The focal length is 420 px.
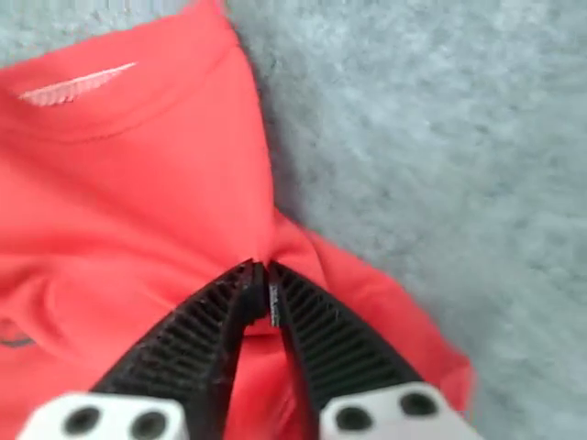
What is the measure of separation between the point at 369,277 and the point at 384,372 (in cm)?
6.4

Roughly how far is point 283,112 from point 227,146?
23 mm

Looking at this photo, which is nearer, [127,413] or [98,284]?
[127,413]

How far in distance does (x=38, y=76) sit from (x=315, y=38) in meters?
0.092

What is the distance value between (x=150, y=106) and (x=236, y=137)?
3.0cm

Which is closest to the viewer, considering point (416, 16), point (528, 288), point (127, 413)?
point (127, 413)

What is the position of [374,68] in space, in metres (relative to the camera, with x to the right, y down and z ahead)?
(0.029, -0.048, 0.138)

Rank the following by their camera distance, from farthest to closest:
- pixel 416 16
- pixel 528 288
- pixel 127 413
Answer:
pixel 528 288
pixel 416 16
pixel 127 413

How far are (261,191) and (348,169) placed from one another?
32mm

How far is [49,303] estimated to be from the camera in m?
0.150

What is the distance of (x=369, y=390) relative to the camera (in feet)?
0.271

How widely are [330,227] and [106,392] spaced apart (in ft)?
0.307

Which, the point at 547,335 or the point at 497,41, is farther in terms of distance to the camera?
the point at 547,335

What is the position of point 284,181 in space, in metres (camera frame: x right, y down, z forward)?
(-0.001, -0.012, 0.149)

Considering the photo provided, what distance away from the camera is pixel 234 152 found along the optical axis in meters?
0.140

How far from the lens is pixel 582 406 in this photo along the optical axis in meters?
0.168

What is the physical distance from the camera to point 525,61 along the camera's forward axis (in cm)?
13.5

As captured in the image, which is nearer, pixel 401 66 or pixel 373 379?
pixel 373 379

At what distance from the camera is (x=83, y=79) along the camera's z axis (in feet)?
0.446

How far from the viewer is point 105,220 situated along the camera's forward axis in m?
0.143

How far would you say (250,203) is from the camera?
0.142 metres

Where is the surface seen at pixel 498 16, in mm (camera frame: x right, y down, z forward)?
(66, -62, 132)

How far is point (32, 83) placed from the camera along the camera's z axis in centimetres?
13.9
